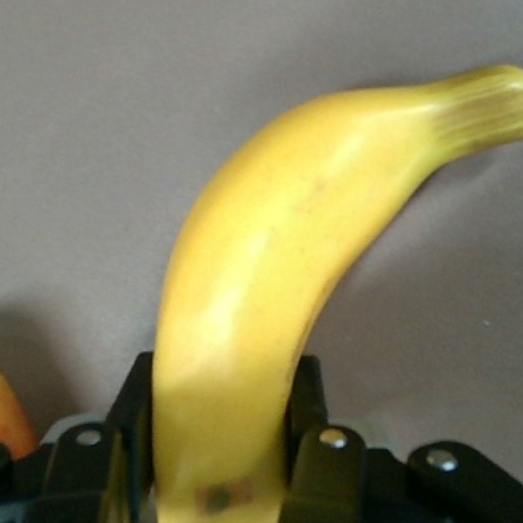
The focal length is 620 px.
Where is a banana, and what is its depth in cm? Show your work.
Pixel: (292, 218)
Endpoints: (157, 490), (421, 86)
Size in the image = √((421 − 157)² + (490 − 86)²) = 483 px
Physical size ≈ 10.4 cm
Distance = focal length × physical size ÷ size in the image = 620 × 10.4 ÷ 483 = 13.3 cm
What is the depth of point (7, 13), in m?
0.19
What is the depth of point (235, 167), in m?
0.14
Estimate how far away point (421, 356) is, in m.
0.16
